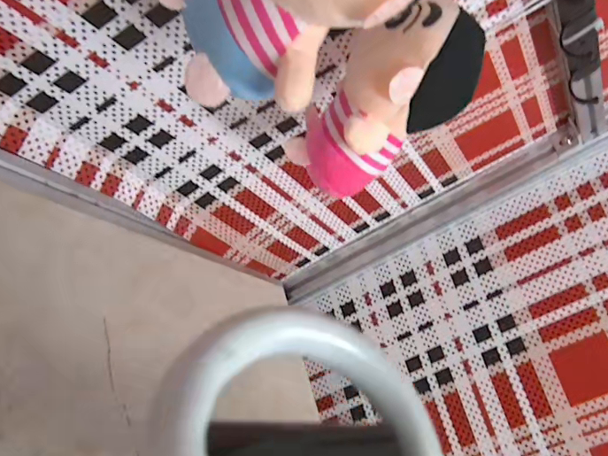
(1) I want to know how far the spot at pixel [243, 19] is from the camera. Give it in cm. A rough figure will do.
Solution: 37 cm
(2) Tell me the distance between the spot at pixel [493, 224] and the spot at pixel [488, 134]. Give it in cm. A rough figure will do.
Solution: 14 cm
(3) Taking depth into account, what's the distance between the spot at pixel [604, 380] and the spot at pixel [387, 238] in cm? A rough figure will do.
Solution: 33 cm
